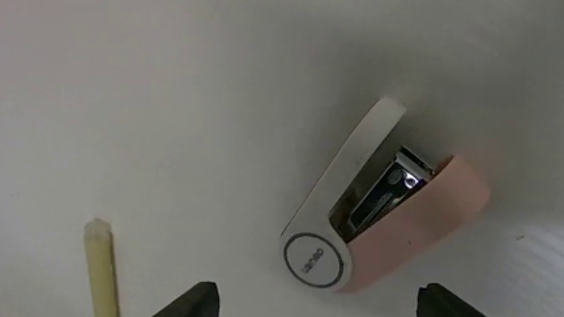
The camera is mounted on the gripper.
The axial distance from the jaws to the pink mini stapler is 2.6 centimetres.
The left/right displacement of the pink mini stapler relative to the tool tip is 1.9 centimetres right.
